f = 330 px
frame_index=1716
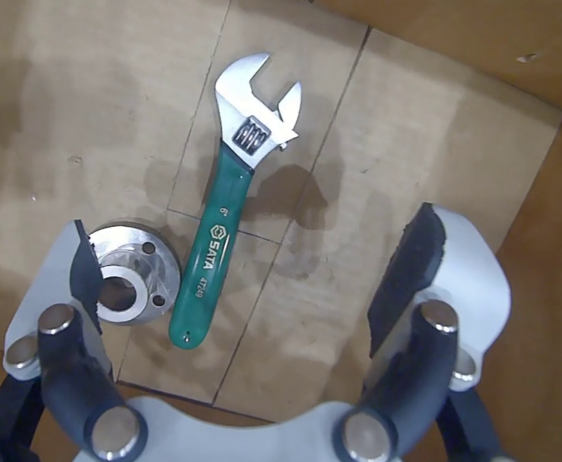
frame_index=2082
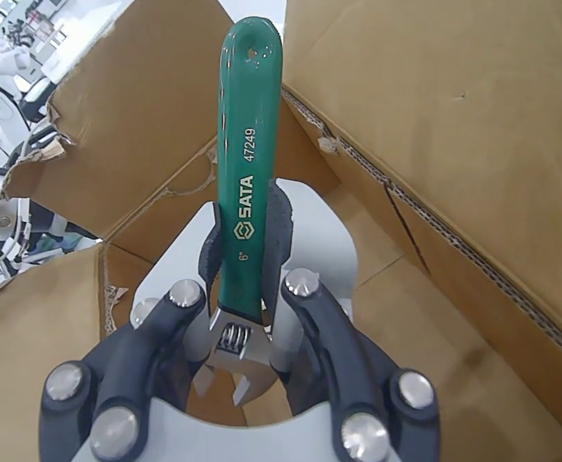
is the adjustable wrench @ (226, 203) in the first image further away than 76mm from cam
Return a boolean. true
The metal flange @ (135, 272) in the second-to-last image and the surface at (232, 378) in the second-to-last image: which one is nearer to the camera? That would be the metal flange @ (135, 272) in the second-to-last image.
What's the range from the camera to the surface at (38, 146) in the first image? The surface at (38, 146) in the first image sits about 142mm away.
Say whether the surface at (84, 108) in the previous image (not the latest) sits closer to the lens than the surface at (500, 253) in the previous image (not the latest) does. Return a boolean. true
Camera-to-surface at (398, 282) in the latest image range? 310mm, roughly.
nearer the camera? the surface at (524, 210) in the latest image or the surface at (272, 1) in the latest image The closer one is the surface at (524, 210) in the latest image.
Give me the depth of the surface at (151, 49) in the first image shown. The camera is 137mm from the surface at (151, 49) in the first image shown.
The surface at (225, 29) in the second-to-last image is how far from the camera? Maybe 138mm.
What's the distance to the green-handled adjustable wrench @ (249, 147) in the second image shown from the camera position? 115mm, roughly.
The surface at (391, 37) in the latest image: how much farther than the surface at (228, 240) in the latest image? The surface at (391, 37) in the latest image is farther by 39mm.
